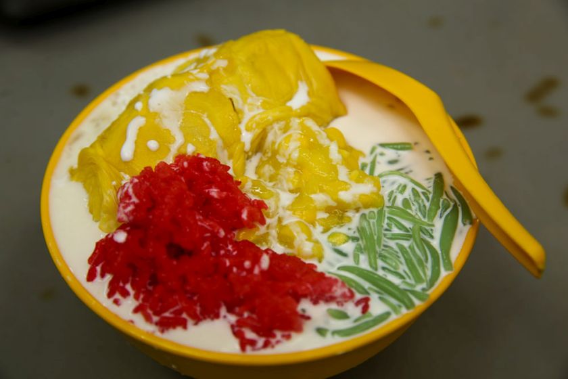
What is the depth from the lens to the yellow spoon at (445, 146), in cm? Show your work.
Opposite edges: (340, 60), (545, 268)
True span across the line of sight: about 10.7 cm
Span in pixels = sqrt((545 - 340)^2 + (268 - 60)^2) = 292 px
Focal length: about 980 px
Distance from the camera = focal length * true span / span in pixels = 980 * 10.7 / 292 = 35.9 cm
